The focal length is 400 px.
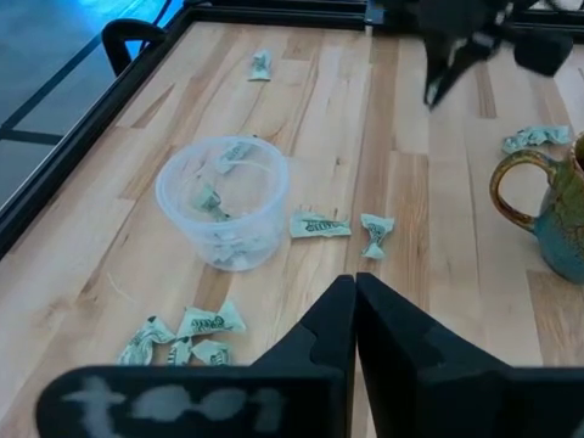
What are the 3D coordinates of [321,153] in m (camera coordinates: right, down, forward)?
(0.035, -0.075, 0.456)

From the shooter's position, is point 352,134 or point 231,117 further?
point 231,117

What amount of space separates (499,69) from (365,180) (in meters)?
0.309

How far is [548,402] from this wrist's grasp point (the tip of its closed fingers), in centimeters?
7.4

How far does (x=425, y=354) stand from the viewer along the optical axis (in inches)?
2.40

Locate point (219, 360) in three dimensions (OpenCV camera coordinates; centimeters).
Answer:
(-5.5, 10.8, 30.4)

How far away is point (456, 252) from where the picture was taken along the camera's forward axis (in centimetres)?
35.7

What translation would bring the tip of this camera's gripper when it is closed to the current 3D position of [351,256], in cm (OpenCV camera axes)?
(3.7, 1.4, 25.5)

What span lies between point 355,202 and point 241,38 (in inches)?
15.77

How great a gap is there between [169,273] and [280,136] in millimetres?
211

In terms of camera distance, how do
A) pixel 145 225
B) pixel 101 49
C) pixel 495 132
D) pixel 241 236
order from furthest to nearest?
pixel 101 49 → pixel 495 132 → pixel 145 225 → pixel 241 236

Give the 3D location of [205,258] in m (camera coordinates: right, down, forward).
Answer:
(-0.076, 0.035, 0.357)

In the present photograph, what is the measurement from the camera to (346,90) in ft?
1.757

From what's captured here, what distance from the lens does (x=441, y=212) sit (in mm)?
388

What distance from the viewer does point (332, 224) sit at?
0.383m

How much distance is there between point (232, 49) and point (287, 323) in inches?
18.65

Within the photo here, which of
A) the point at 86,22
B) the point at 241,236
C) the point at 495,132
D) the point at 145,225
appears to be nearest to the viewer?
the point at 241,236

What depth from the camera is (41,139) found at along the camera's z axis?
1.901 m

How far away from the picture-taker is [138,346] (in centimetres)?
31.6

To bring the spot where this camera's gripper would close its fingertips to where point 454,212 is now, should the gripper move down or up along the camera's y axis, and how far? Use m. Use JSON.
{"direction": "up", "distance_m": 0.027}

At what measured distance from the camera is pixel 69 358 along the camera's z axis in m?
0.323

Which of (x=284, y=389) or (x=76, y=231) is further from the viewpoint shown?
(x=76, y=231)

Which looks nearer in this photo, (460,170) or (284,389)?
(284,389)

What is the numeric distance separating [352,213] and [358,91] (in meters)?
0.217

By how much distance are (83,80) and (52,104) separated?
0.732 ft

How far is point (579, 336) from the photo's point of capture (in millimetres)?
298

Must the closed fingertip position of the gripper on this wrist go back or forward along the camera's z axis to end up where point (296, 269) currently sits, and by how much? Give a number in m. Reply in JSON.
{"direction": "forward", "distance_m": 0.251}
